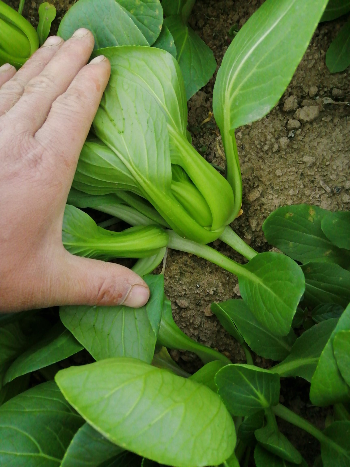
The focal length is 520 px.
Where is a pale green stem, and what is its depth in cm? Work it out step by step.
Location: (233, 171)
Endpoints: (228, 120), (235, 217)
Size in the image = sqrt((235 - 228)**2 + (217 - 120)**2) = 97 px
Physical size ~ 6.6 cm
Depth = focal length * physical size / size in the image = 520 * 6.6 / 97 = 35.4 cm
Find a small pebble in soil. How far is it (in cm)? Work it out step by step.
Location: (307, 114)
Endpoints: (294, 117), (319, 110)
Size in the image = sqrt((319 - 294)**2 + (117 - 110)**2) = 26 px
Physical size ~ 1.9 cm
Depth = focal length * physical size / size in the image = 520 * 1.9 / 26 = 38.0 cm
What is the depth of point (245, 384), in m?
0.291
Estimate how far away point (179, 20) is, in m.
0.387
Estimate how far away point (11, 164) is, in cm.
29.3
